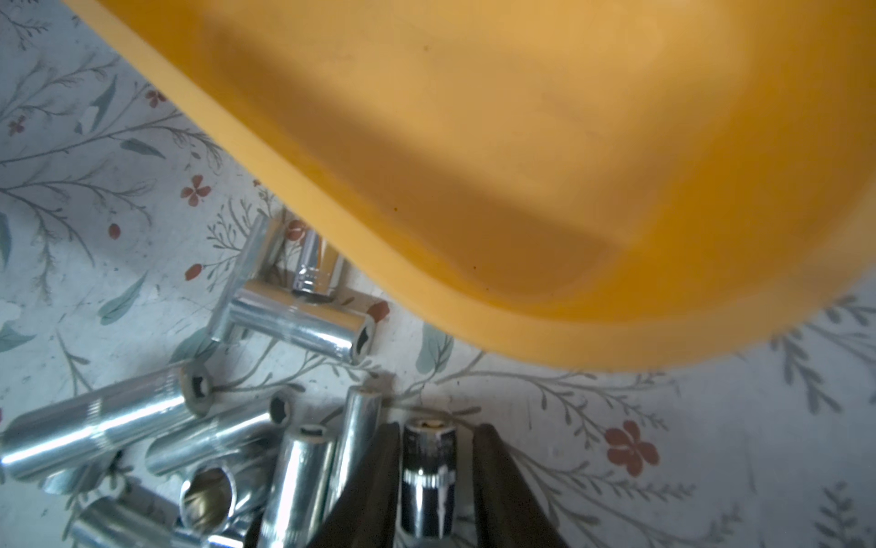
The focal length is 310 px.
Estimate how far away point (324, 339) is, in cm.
10.1
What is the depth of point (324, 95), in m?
0.14
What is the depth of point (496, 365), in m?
0.11
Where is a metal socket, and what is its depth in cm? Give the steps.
Position in the image: (178, 402)
Opposite edges: (95, 391), (115, 450)
Span in pixels = √((115 − 95)² + (450 − 391)²) = 62 px
True span ≈ 1.9 cm
Distance = focal length × true span ÷ span in pixels = 310 × 1.9 ÷ 62 = 9.5 cm
